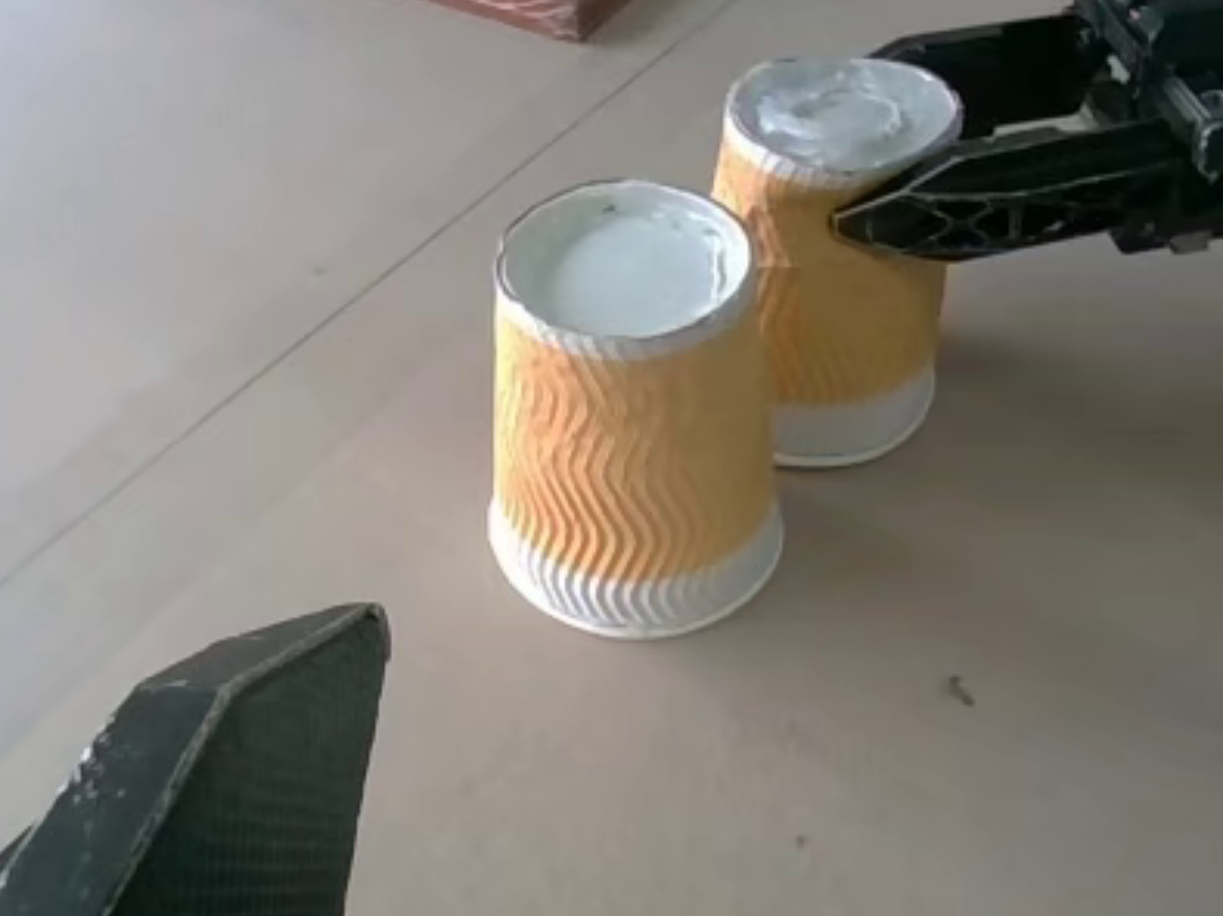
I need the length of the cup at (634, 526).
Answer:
~4.1 inches
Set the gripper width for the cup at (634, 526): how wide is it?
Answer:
~2.4 inches
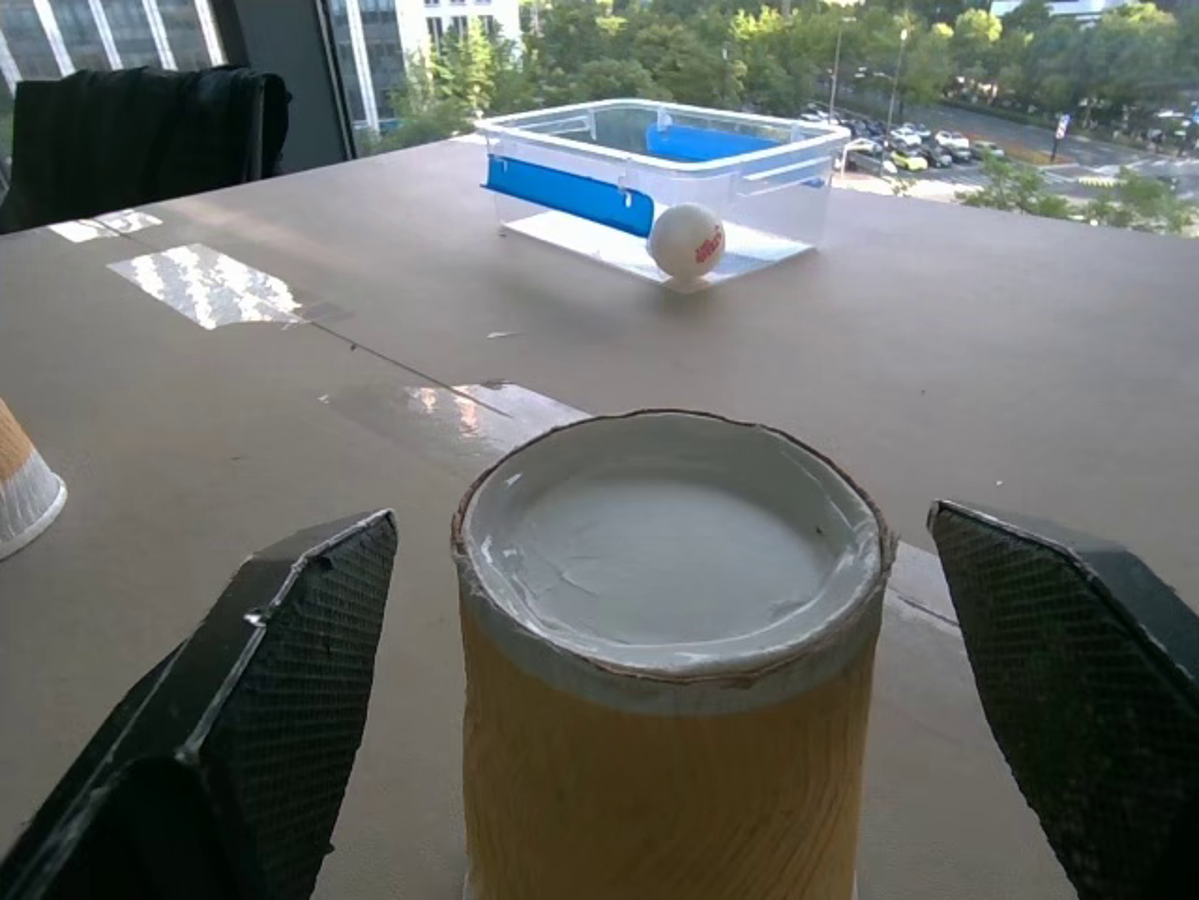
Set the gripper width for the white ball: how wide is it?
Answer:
~1.5 inches
